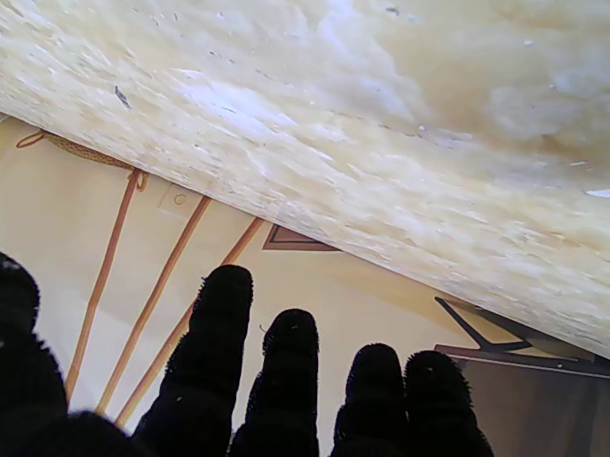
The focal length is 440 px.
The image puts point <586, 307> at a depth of 323 millimetres.
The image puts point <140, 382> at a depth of 460 millimetres.
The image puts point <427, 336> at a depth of 487 millimetres.
